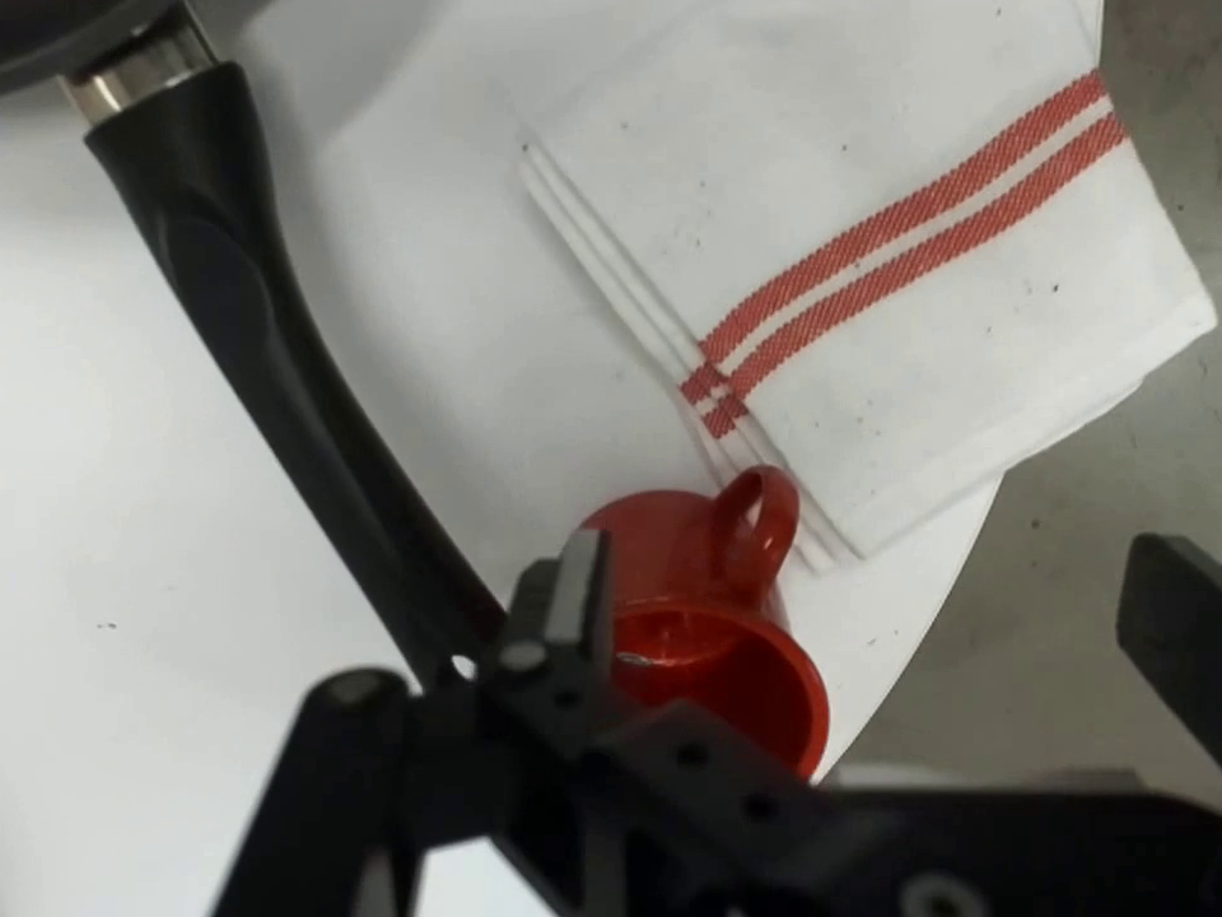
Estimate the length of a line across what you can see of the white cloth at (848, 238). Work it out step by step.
Real span ≈ 15.0 cm
Endpoints: (652, 357), (1102, 84)
Span in pixels = sqrt((1102 - 652)^2 + (357 - 84)^2) = 526 px
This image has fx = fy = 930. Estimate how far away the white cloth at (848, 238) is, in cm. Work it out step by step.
Depth = focal length * real span / span in pixels = 930 * 15.0 / 526 = 26.5 cm
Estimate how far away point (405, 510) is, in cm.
22.8
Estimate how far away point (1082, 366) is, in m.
0.29
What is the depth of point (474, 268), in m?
0.29
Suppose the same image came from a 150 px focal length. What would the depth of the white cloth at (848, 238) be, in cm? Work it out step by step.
Depth = focal length * real span / span in pixels = 150 * 15.0 / 526 = 4.3 cm
